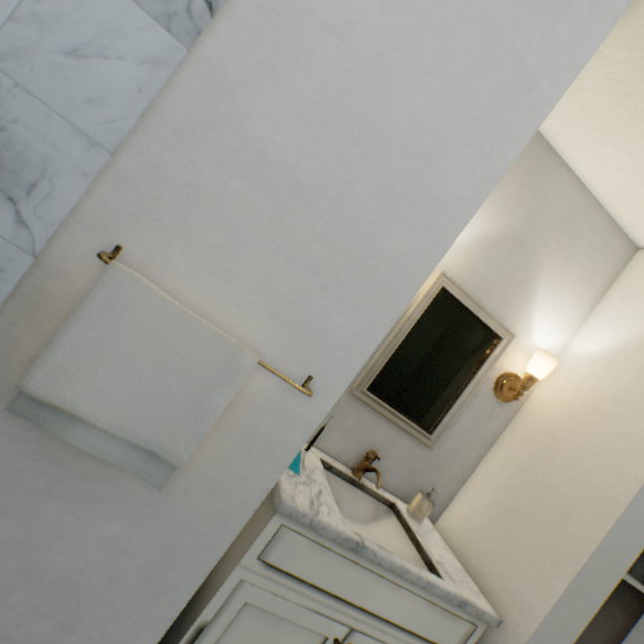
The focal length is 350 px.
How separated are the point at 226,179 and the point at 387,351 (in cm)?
98

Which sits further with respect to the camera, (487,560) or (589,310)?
(589,310)

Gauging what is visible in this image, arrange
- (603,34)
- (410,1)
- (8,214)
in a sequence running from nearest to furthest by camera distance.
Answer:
(8,214)
(410,1)
(603,34)

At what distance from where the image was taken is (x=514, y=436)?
5.42 ft

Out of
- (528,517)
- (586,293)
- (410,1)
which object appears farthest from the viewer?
(586,293)

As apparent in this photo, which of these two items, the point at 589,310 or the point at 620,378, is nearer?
the point at 620,378

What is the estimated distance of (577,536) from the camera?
1231 millimetres

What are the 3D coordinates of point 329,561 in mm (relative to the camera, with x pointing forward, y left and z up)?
(1034, -21, -703)

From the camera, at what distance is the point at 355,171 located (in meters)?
0.80

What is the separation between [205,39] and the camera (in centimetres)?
70

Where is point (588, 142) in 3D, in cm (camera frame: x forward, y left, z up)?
(140, -106, 71)

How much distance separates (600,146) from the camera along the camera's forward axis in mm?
1380

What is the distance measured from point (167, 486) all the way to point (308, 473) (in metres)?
0.52

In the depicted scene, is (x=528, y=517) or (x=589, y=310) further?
(x=589, y=310)

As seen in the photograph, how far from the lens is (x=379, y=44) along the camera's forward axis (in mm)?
772

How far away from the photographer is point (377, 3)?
758 mm

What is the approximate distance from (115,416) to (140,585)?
19.2 inches

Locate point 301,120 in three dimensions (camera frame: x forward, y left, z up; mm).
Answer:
(762, 44, 434)

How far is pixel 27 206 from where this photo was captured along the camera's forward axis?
67cm

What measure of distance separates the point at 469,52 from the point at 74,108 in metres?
0.85

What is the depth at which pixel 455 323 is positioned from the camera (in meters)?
1.56

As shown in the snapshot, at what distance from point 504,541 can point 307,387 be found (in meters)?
1.21

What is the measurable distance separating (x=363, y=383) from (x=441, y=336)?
1.33 ft
